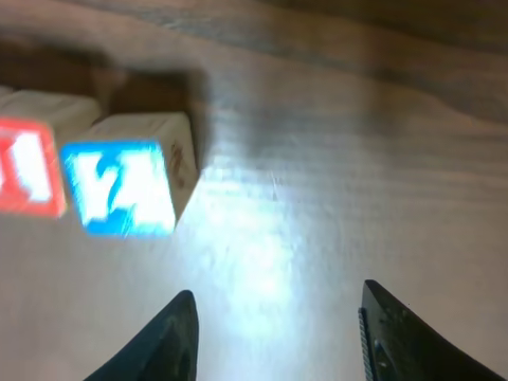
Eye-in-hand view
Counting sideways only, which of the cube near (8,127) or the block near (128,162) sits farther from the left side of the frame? the block
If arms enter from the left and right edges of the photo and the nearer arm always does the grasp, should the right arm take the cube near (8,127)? no
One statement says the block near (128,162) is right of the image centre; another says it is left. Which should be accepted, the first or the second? the second
